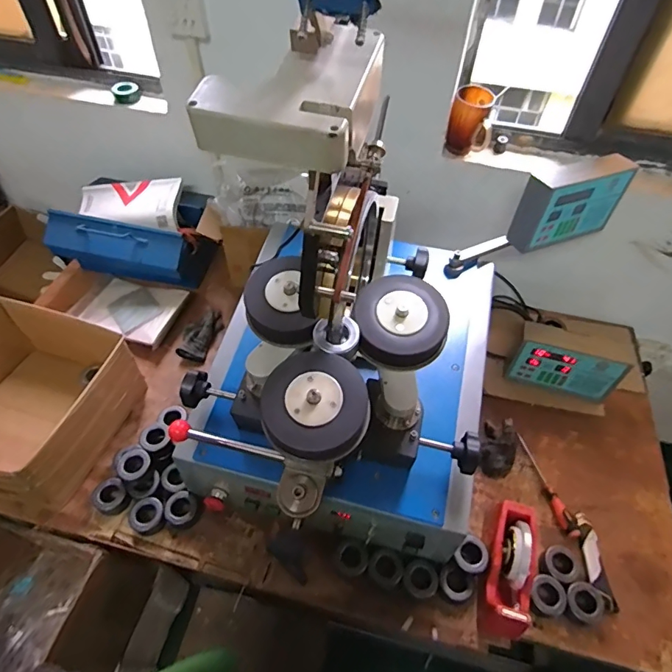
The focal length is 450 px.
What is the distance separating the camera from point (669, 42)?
0.831 m

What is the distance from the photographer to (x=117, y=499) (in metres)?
0.849

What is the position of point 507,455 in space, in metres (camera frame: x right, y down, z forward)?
(0.350, 0.244, 0.920)

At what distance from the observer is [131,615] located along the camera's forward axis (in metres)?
1.017

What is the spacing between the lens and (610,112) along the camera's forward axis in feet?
2.996

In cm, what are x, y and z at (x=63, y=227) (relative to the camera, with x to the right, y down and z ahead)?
(-65.2, -26.1, 108.2)

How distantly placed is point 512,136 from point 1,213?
1411 millimetres

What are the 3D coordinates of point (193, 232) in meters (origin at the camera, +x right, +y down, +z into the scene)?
(-0.346, -0.251, 1.099)

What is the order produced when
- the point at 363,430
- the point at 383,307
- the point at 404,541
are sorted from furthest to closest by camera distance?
the point at 404,541, the point at 383,307, the point at 363,430

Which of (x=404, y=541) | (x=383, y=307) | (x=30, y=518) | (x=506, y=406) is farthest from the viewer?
(x=506, y=406)

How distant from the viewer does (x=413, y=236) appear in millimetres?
1095

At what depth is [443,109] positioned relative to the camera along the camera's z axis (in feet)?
2.975

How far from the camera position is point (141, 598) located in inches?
41.35

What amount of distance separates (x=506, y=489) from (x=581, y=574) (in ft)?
0.601

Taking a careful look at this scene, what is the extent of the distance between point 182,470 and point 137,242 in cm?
55.2

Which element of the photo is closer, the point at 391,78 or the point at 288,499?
the point at 288,499

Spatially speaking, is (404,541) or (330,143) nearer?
(330,143)

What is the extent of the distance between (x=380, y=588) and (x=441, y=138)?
88.0 cm

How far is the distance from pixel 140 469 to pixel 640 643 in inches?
36.44

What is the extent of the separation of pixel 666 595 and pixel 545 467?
0.917ft

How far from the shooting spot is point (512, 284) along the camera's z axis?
3.858 feet

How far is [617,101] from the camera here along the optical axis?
35.41 inches
